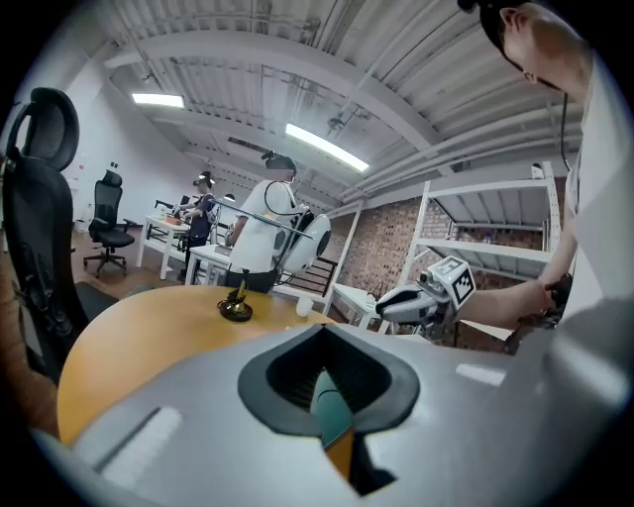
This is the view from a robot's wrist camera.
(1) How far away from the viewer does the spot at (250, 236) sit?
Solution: The spot at (250, 236) sits about 0.53 m away.
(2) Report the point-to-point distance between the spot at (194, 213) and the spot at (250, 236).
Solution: The distance is about 2.12 m.
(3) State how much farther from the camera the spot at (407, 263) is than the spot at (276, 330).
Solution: The spot at (407, 263) is farther by 0.63 m.
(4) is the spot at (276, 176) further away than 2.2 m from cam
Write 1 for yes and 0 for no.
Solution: 0
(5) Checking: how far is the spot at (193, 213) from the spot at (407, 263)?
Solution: ~2.78 m
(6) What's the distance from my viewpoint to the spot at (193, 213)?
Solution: I'd say 1.80 m.
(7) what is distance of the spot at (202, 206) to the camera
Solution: Roughly 1.83 m from the viewpoint.
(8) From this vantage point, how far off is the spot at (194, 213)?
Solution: 1.81 m or so.
